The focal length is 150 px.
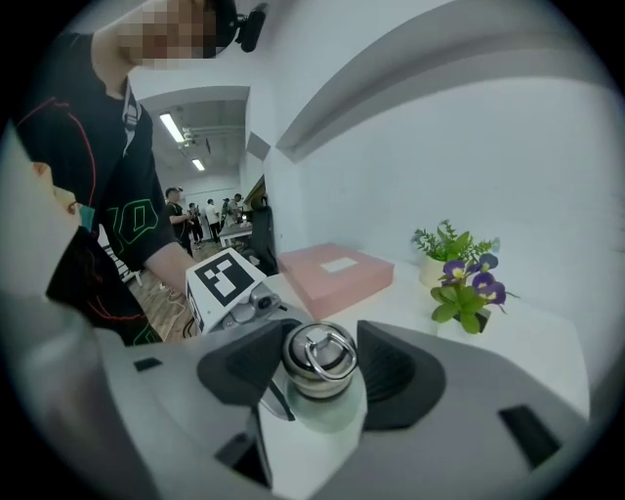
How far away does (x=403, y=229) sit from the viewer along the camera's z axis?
495 millimetres

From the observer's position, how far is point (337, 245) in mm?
558

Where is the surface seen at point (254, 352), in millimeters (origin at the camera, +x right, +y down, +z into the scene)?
(-38, 64, 75)

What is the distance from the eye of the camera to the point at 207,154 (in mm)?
3108

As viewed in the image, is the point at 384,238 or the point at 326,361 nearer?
the point at 326,361

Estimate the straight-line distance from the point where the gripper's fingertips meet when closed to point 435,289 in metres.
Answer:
0.20

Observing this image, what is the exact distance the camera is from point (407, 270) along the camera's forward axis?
0.45 meters

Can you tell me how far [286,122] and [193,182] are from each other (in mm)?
4595

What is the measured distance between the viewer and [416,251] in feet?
1.53

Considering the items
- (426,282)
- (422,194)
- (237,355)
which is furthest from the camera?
(422,194)

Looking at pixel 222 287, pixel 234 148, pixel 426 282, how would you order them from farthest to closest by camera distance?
pixel 234 148, pixel 426 282, pixel 222 287

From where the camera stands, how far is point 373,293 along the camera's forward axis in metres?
0.35

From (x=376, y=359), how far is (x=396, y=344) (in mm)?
24

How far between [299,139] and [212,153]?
3.95 meters

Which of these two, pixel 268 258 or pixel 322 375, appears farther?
pixel 268 258

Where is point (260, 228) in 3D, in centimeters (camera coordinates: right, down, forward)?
(-58.7, -20.3, 147.2)

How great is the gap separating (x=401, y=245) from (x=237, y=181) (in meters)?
4.76

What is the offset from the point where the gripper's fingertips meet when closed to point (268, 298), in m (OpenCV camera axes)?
(-0.051, 0.008, 0.059)

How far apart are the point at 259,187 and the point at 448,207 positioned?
257.4cm

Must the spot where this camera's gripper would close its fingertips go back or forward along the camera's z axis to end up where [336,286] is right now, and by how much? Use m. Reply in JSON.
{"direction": "forward", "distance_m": 0.191}

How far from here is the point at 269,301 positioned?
16.6 cm

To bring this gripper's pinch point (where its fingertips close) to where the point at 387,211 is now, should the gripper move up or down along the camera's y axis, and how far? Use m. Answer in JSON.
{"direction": "up", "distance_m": 0.195}

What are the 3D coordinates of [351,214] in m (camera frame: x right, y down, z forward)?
(0.175, -0.167, 0.721)

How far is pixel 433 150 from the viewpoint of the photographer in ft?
1.08

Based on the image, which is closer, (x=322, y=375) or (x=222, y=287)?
(x=322, y=375)

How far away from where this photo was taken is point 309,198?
3.483 feet

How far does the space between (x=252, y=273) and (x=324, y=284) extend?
6.70 inches
